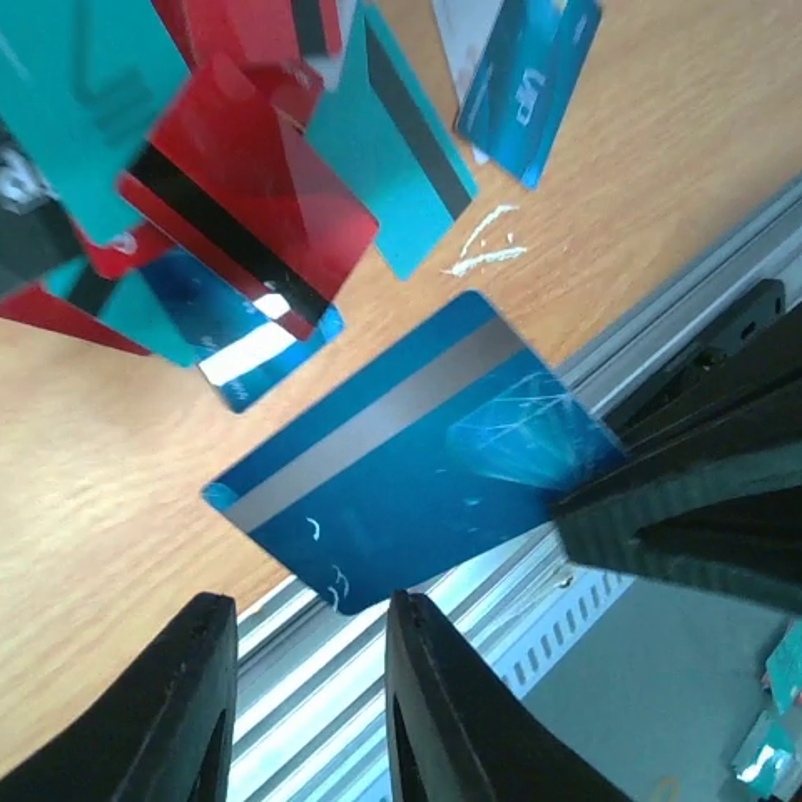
- the move, not forward, that aims the claw at the blue card located at (x=443, y=451)? Answer in meters.
= 0.027 right, 0.002 up
- I want to know how far the blue card located at (x=443, y=451) is from the camera. Answer in meters. Digits only.
= 0.137
